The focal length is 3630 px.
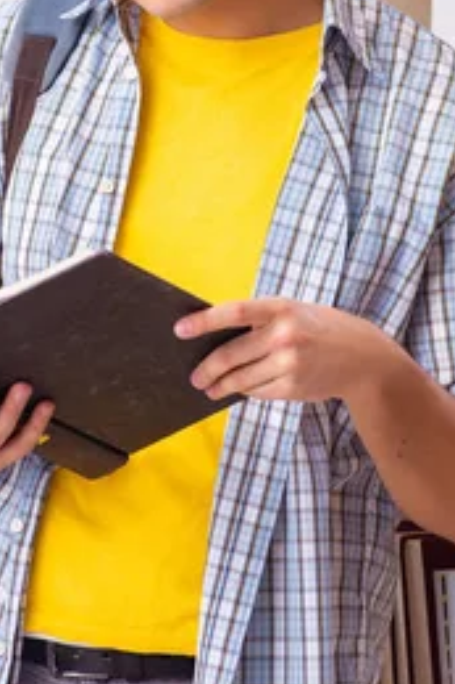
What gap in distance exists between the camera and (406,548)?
3.34 metres

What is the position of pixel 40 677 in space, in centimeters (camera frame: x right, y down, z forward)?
(-14, 25, 269)

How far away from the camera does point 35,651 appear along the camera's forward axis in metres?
2.70

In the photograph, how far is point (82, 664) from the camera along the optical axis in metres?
2.66

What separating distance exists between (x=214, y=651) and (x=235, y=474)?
13cm

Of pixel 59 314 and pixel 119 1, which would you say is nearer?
pixel 59 314

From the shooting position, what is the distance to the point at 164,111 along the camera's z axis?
2757 millimetres

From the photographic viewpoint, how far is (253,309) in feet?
7.71

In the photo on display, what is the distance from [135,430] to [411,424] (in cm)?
20

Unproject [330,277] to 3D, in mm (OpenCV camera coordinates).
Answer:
(74, -47, 2628)

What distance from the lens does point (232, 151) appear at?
2700 mm

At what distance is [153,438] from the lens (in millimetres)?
2573

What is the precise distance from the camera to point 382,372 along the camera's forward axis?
246cm

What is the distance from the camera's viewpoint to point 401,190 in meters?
2.66

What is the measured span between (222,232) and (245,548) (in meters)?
0.24

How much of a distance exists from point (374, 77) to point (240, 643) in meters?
0.44

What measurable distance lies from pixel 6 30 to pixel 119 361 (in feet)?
1.63

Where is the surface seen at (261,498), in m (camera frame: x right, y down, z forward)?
(0.02, 0.11, 2.65)

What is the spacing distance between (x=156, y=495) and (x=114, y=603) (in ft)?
0.28

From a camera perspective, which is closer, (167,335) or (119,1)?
(167,335)
